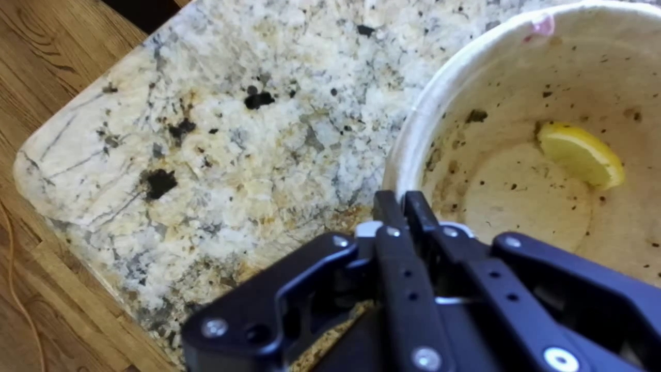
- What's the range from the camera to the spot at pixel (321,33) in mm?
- 228 mm
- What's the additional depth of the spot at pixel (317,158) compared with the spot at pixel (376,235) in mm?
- 106 mm
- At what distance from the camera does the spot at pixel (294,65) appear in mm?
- 229 mm
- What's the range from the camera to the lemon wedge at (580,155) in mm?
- 218 mm
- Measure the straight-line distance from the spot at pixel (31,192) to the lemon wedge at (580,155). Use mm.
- 325 mm
